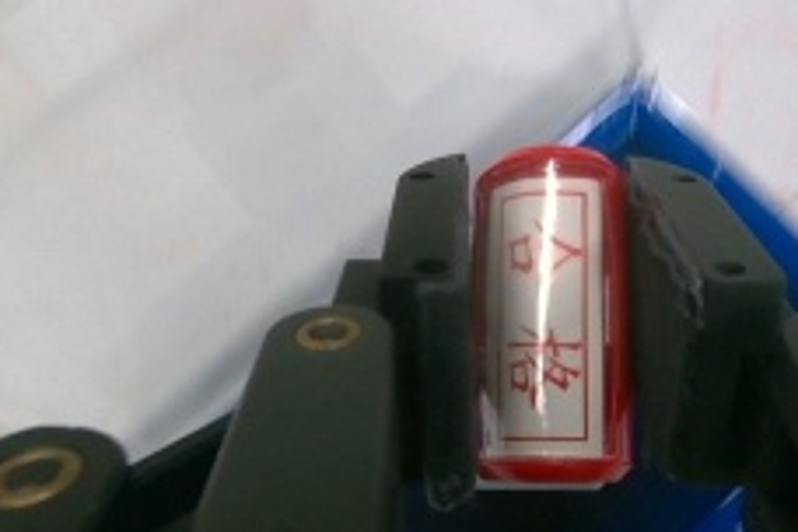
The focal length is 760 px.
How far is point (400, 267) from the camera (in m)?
0.088
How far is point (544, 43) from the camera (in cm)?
18.5
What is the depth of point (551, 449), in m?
0.101
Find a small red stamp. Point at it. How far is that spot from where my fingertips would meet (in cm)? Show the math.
Where the fingertips would meet: at (527, 261), depth ~ 10.8 cm
Small red stamp: at (551, 323), depth ~ 10.3 cm
Ahead = object depth - fingertip depth = 10.3 - 10.8 = -0.5 cm
Right of the fingertips ~ 0.3 cm
Down from the fingertips ~ 0.9 cm
Total distance = sqrt(ahead**2 + right**2 + down**2) = sqrt((-0.5)**2 + 0.3**2 + 0.9**2) = 1.1 cm
